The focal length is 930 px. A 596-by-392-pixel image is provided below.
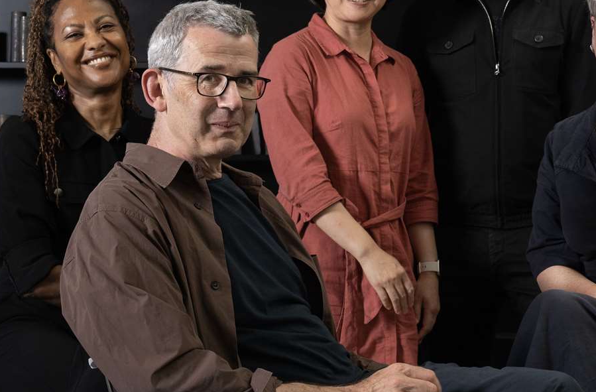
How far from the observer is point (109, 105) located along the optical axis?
8.81 feet

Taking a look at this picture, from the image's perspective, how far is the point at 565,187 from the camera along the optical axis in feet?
7.33

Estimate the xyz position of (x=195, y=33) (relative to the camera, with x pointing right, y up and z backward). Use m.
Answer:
(-0.19, 0.30, -1.75)

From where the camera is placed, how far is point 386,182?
8.43ft

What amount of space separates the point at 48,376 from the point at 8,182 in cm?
55

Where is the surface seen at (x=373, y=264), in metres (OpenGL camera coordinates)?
(0.19, -0.18, -2.40)

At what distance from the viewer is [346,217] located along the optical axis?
95.7 inches

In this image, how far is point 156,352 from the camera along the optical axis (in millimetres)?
1487

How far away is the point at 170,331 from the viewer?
1.49 meters

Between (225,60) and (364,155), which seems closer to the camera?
(225,60)

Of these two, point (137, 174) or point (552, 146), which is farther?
point (552, 146)

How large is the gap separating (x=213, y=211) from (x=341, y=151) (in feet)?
2.67

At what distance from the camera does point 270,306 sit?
1770 mm

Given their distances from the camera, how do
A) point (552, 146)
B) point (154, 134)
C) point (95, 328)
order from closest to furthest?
1. point (95, 328)
2. point (154, 134)
3. point (552, 146)

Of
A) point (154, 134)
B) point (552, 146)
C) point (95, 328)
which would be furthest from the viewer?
point (552, 146)

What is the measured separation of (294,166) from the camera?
2.47 meters

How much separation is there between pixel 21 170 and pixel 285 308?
3.45 feet

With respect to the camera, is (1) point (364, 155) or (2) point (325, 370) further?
(1) point (364, 155)

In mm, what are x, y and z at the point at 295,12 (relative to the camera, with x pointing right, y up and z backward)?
(-11, 790, -3996)

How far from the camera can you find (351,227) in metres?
2.42

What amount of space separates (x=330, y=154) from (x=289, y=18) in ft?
5.26

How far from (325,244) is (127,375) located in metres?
1.07

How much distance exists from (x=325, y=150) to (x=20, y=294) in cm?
87
